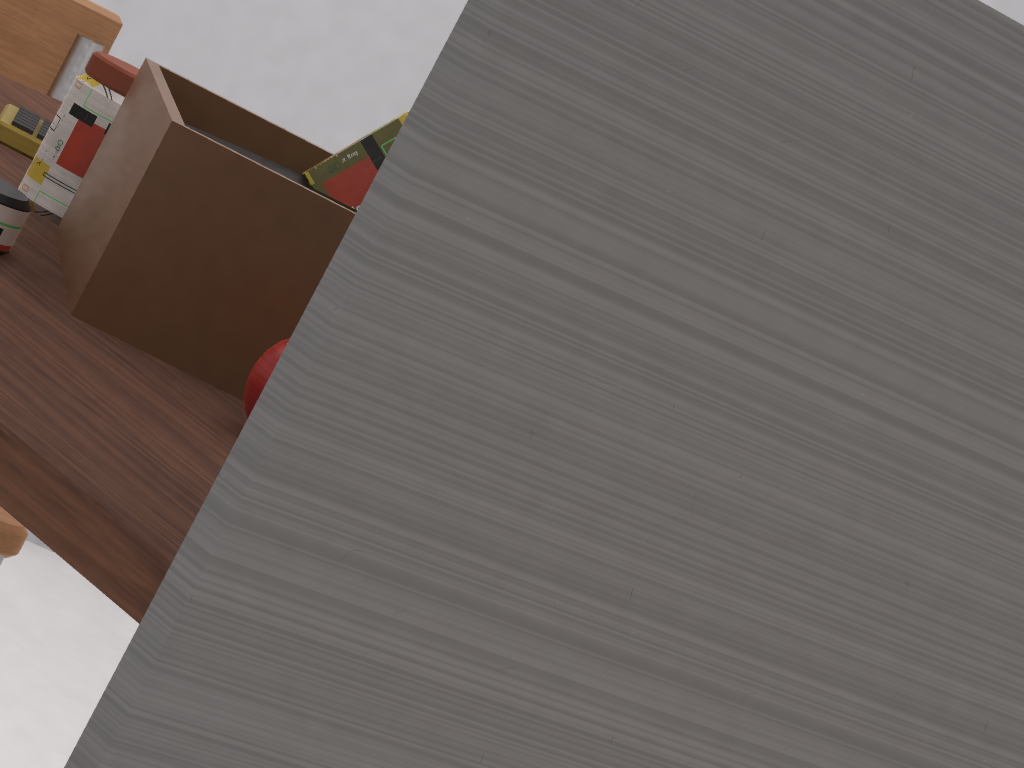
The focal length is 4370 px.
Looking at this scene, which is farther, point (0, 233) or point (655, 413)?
point (0, 233)

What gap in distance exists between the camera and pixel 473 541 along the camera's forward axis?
6.274 ft

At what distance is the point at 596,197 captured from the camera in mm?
1874

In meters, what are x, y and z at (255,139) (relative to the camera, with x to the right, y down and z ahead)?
(-0.157, -0.149, 2.670)

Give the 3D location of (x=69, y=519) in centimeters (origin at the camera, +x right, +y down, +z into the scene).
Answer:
(-19.4, 5.9, 191.5)

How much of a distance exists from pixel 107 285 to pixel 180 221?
0.053m

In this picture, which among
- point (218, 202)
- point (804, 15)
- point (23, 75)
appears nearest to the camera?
point (804, 15)

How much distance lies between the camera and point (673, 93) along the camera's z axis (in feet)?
6.153

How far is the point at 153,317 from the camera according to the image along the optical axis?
7.831 ft

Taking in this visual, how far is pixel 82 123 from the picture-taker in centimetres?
269.4

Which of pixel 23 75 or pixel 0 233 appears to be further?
pixel 23 75

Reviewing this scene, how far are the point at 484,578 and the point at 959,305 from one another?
0.274 m

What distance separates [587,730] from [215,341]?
0.475 metres

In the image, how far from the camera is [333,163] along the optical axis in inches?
102.03

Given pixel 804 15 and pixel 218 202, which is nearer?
pixel 804 15

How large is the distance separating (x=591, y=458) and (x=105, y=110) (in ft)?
2.732

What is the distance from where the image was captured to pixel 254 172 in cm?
237.9

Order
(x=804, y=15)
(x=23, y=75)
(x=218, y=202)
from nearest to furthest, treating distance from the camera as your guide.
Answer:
(x=804, y=15), (x=218, y=202), (x=23, y=75)

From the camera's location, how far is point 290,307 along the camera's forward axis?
94.32 inches

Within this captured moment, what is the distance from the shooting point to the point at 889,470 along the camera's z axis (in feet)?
6.725

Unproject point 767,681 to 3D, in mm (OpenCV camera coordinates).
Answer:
(120, 140, 2059)

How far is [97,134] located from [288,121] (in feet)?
10.854

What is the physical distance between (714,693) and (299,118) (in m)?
4.007
